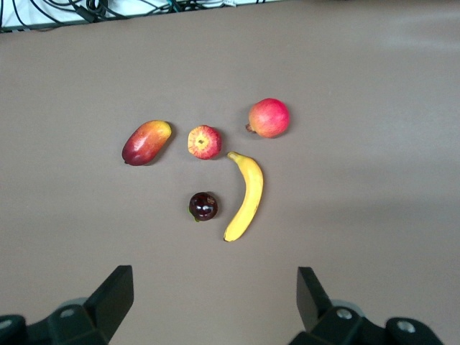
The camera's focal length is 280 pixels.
Compared with the jaws, the banana at [248, 196] is off to the right.
The axial distance from the jaws to the banana at [248, 196] is 16 inches.
